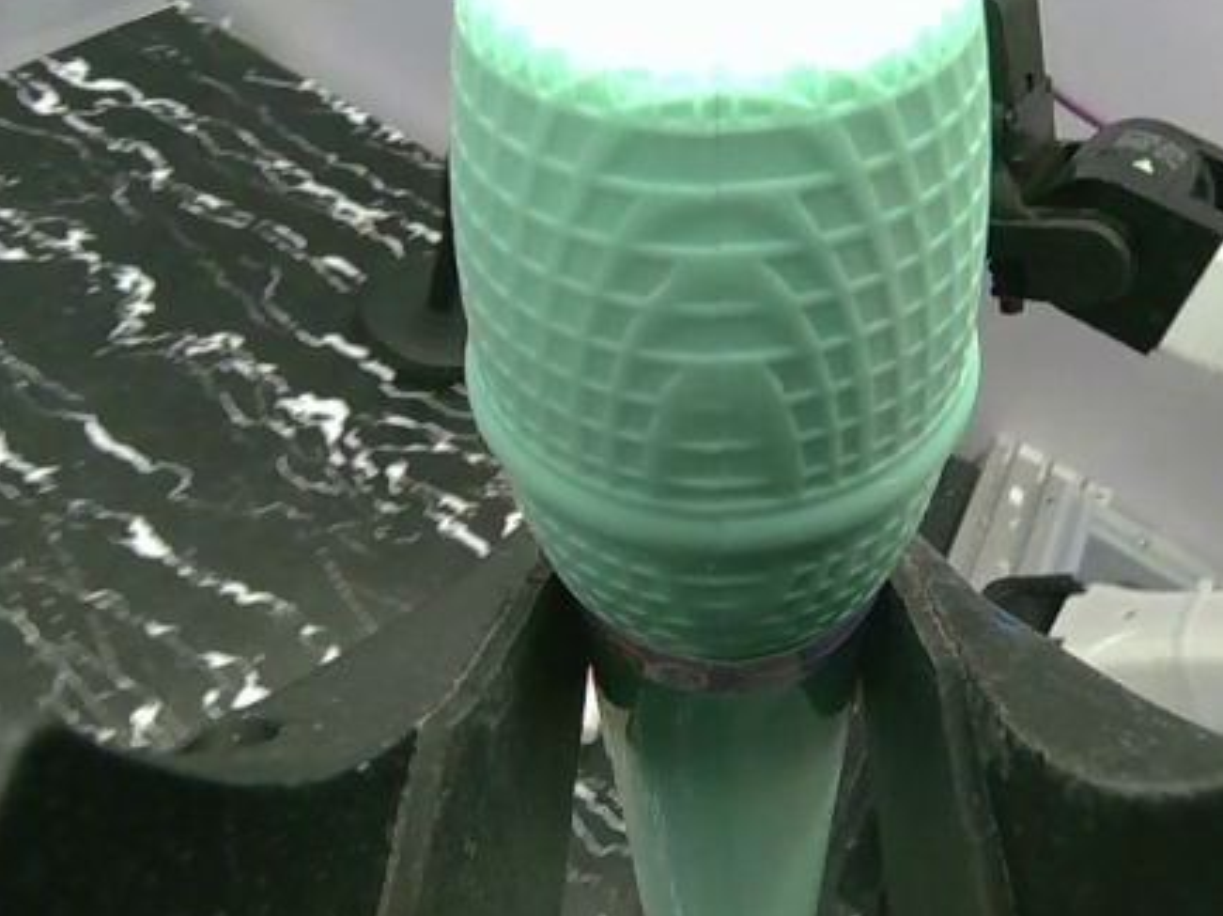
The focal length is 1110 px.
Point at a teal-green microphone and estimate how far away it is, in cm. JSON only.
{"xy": [719, 159], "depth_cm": 6.8}
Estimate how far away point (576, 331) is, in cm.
7.8
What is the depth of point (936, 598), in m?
0.106
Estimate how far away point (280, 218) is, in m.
0.762
